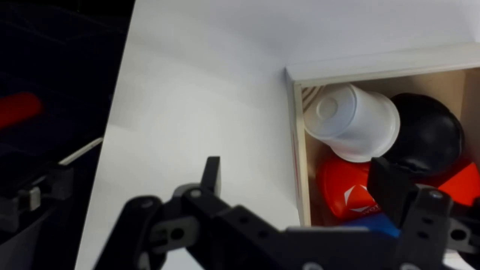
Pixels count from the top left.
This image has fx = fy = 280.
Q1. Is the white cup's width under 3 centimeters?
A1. No.

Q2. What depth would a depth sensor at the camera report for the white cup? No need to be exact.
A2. 17 centimeters.

